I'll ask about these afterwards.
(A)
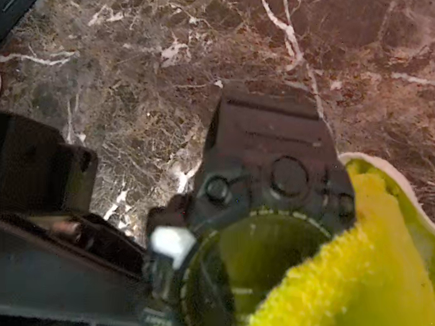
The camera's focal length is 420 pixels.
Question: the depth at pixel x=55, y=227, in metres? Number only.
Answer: 0.139

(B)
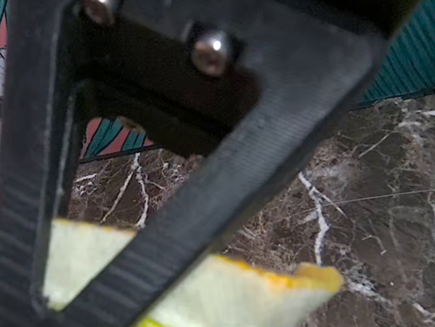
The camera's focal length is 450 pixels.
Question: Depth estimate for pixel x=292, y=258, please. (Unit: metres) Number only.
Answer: 0.375

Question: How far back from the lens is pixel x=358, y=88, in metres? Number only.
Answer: 0.067

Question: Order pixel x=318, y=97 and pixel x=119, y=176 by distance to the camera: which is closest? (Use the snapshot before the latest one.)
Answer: pixel x=318, y=97

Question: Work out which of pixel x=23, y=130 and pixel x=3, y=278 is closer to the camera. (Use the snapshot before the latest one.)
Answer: pixel x=3, y=278

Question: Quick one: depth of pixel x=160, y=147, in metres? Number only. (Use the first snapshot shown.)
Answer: 0.359

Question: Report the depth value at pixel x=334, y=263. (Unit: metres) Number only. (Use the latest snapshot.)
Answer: 0.362

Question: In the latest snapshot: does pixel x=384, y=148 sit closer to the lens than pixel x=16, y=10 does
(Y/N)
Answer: N

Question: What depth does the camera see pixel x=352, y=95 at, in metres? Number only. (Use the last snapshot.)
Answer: 0.067

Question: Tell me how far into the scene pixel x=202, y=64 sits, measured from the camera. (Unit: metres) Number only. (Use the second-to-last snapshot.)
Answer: 0.367

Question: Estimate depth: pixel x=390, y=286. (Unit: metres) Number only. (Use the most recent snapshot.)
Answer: 0.337

